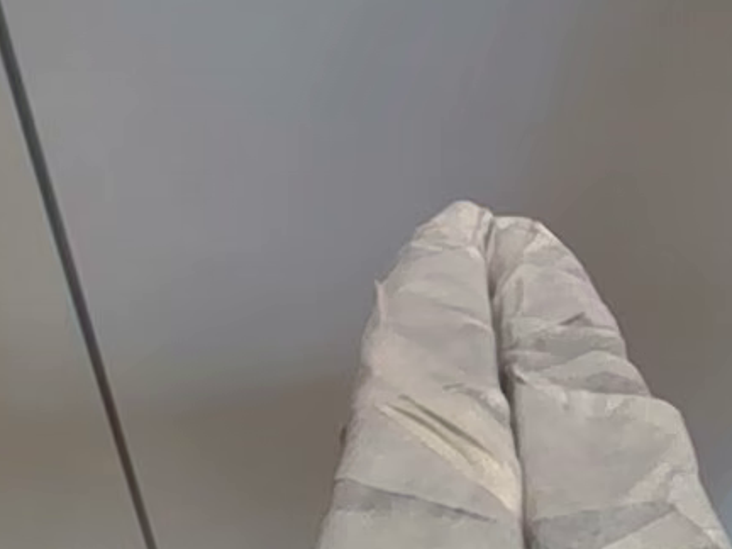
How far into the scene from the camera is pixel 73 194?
413mm

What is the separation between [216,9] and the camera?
0.376 metres

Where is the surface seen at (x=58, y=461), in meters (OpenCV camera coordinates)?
(-0.143, 0.087, 0.512)

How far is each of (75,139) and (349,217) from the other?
4.60 inches

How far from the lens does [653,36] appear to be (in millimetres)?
437

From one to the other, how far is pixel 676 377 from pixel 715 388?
0.035m

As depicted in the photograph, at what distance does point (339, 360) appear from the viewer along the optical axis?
515mm

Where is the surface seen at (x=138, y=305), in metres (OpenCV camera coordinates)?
(-0.094, 0.013, 0.459)

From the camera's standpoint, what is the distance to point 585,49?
17.03 inches

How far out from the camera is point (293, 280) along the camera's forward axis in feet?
1.552

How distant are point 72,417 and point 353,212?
16.0 cm

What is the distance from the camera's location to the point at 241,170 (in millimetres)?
425

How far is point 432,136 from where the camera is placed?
44.0 cm

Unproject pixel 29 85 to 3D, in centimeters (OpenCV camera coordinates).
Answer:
(-11.4, -6.4, 37.7)

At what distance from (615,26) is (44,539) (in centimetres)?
36.5

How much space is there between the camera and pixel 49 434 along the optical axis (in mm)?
498
